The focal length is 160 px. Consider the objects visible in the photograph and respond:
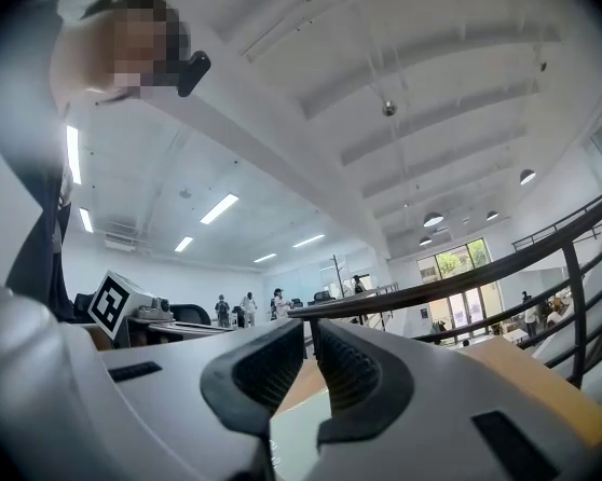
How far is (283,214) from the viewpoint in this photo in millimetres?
5190

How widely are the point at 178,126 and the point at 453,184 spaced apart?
7.15m

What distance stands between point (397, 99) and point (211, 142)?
3249 mm

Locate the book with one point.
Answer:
(296, 441)

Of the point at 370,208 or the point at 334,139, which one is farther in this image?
the point at 370,208

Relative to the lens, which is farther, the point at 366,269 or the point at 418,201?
the point at 366,269

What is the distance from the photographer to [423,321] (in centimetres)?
570.7

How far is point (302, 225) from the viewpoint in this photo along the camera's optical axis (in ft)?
19.96

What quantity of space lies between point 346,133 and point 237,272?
6718 millimetres

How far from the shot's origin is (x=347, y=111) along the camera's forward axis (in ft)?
7.62

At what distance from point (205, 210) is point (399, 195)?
5862 millimetres

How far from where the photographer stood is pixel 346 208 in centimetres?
281.1

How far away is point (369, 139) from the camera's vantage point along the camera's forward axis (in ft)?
9.55

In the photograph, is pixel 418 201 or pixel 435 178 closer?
pixel 435 178

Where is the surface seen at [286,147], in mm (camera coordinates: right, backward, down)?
(-150, -1477, -913)

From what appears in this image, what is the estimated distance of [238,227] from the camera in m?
5.45

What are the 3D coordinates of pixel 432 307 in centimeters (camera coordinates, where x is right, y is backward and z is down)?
(583.6, -577.8, 305.7)

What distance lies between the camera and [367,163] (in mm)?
3496
